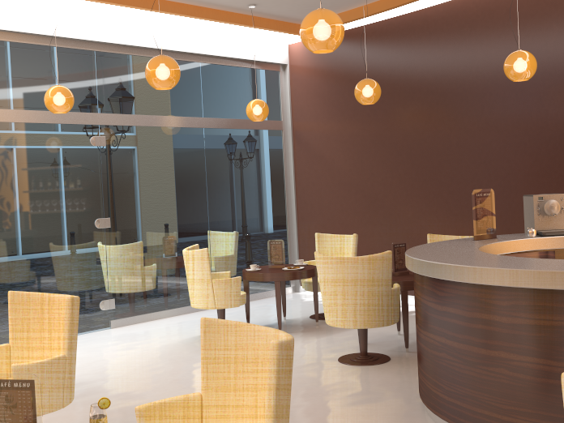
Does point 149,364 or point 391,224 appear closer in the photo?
point 149,364

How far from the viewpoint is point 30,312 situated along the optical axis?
15.6 ft

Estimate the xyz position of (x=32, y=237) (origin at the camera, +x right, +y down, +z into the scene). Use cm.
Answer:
(-283, 30, 808)

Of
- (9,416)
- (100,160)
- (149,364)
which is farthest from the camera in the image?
(100,160)

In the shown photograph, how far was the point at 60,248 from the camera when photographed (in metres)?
8.33

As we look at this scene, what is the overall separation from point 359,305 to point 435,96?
3.83m

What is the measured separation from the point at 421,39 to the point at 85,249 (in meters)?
4.96

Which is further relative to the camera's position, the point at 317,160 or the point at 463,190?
the point at 317,160

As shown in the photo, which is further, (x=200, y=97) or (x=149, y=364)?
(x=200, y=97)

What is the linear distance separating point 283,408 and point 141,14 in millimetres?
7160

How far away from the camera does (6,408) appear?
8.08 ft

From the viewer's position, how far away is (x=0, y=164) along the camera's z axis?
783 cm

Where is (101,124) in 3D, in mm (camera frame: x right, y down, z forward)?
(-2202, -1064, 8726)

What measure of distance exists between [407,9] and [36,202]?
5.30m

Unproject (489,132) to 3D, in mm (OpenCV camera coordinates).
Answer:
(2433, -926, 8452)

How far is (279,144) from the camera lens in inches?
430

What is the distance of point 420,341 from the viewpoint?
16.1 feet

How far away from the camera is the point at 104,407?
106 inches

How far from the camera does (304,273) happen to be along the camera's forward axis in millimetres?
8052

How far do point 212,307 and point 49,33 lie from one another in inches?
144

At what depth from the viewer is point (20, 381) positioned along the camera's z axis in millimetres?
2446

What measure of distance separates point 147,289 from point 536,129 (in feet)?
16.6

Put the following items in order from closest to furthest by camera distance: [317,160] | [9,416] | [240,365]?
[9,416] → [240,365] → [317,160]
